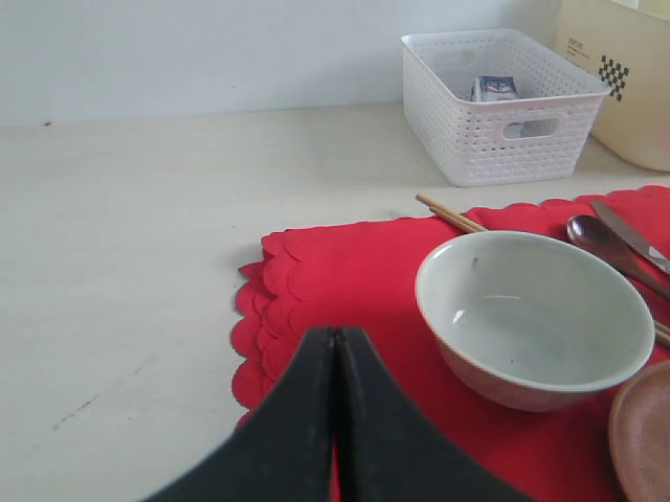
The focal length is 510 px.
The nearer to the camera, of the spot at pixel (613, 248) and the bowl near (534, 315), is the bowl near (534, 315).
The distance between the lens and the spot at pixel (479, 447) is 28.1 centimeters.
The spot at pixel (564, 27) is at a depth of 60.1 centimeters.
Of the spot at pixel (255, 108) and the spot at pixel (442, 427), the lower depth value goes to the spot at pixel (442, 427).
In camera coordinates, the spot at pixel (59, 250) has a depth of 43.4 centimeters.
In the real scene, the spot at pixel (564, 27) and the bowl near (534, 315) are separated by 40.5 centimeters, point to point.
